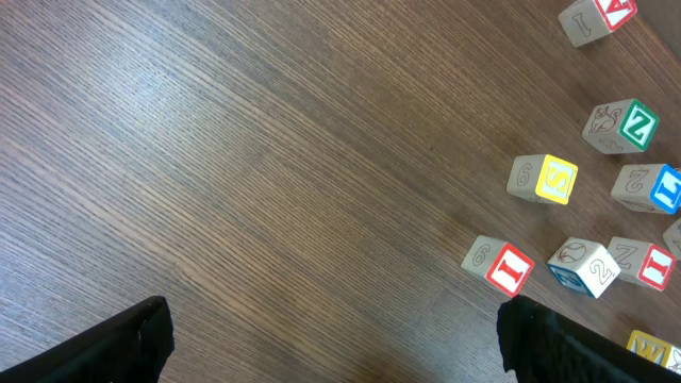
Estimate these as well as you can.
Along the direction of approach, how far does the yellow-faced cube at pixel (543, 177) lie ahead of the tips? It's 5.9 inches.
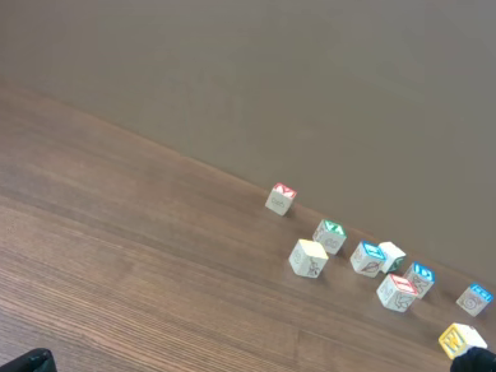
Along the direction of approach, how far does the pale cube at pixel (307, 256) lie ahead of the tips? It's 12.8 inches.
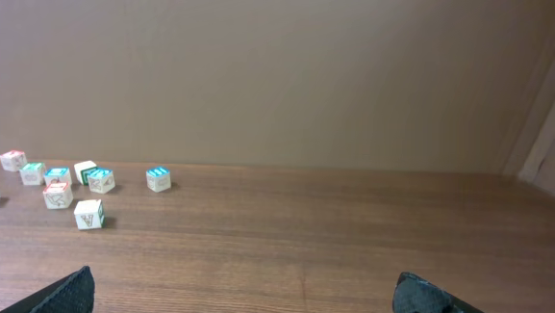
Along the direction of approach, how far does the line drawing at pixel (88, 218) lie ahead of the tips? It's 11.1 inches.
